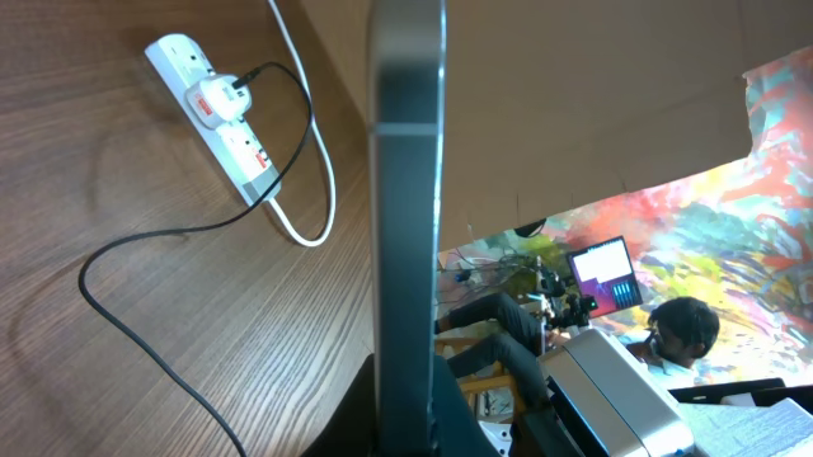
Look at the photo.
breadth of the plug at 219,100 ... 5.0 cm
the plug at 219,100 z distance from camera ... 43.2 cm
